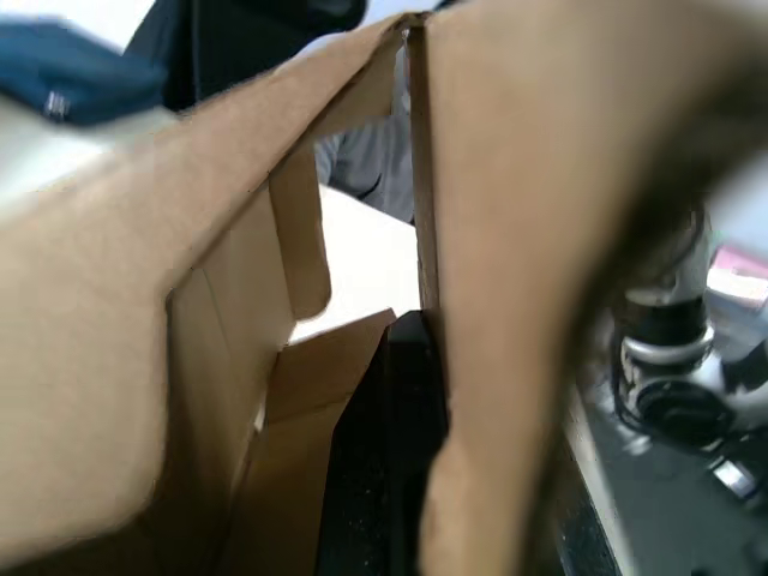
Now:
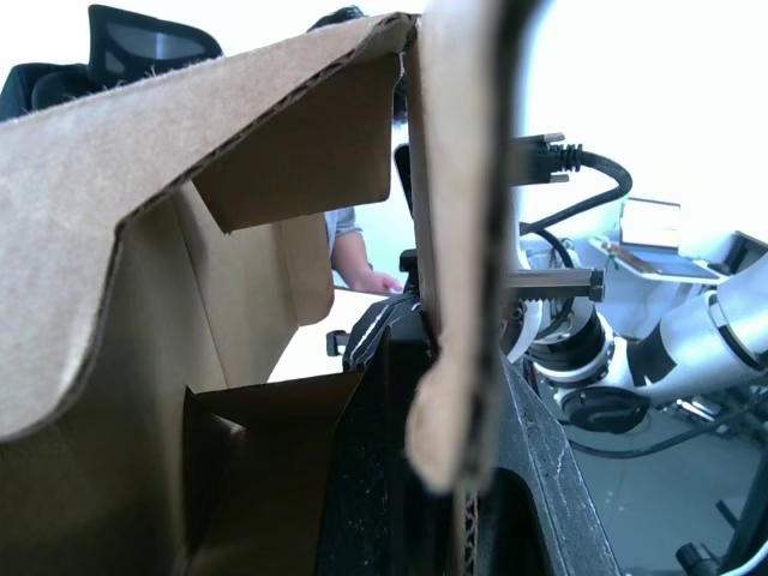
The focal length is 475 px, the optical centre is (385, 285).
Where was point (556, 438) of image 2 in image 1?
on the gripper
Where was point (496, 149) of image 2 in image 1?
moved
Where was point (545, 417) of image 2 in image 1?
on the gripper
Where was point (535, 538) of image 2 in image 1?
on the gripper
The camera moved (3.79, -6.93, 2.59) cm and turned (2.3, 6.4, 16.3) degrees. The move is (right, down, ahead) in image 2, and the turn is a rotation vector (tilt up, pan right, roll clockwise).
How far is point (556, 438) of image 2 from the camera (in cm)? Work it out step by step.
In image 1: it moves with the camera, so can't triangulate
Depth by eye: about 6.8 cm
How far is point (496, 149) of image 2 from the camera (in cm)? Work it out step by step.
In image 1: it moved, so can't triangulate
Depth by eye: about 6.4 cm
